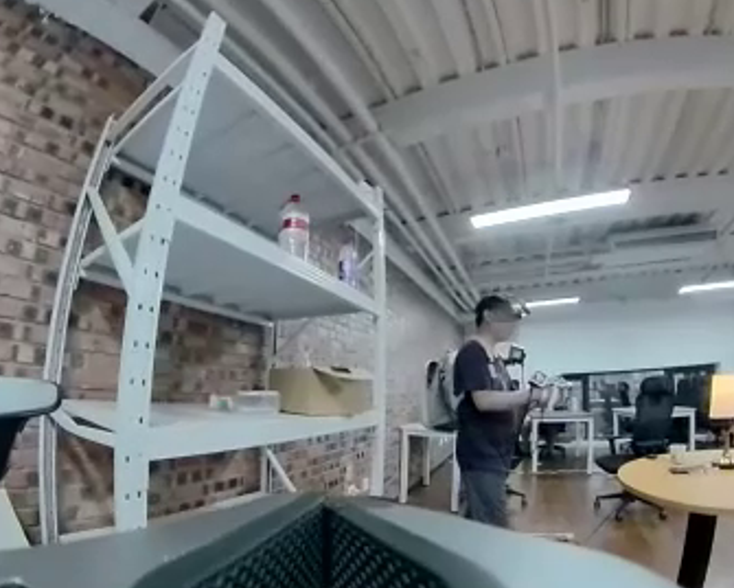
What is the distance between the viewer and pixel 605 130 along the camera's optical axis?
6.924 ft

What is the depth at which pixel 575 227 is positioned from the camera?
3377 mm

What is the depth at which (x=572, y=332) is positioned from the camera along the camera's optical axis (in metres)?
4.299

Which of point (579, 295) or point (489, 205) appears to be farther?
point (579, 295)

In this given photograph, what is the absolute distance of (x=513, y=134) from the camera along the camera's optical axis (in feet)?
7.519

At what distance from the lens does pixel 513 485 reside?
2.962 meters

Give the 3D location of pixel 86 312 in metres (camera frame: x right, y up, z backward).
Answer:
(-0.863, -0.040, -0.812)

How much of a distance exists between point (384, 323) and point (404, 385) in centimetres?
201.4

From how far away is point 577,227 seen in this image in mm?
3354

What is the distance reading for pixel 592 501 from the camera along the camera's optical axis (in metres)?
2.368

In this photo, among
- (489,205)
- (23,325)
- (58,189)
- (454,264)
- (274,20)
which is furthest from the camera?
(454,264)

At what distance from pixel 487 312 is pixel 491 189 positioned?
1805 mm

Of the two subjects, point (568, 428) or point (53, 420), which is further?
point (568, 428)

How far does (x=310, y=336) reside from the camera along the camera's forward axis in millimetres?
1832

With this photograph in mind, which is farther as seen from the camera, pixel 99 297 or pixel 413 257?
pixel 413 257

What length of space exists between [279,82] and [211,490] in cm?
199.7

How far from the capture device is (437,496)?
111.17 inches

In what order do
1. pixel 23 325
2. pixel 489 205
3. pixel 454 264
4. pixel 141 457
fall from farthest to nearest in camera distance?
pixel 454 264 → pixel 489 205 → pixel 23 325 → pixel 141 457

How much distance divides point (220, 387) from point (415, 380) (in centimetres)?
254.4

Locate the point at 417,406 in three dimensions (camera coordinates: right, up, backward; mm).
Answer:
(558, -1203, -3426)

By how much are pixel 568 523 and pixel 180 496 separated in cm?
267.7

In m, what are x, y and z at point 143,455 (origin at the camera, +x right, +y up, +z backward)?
(-0.338, -0.242, -0.398)

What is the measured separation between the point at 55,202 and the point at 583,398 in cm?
543.8
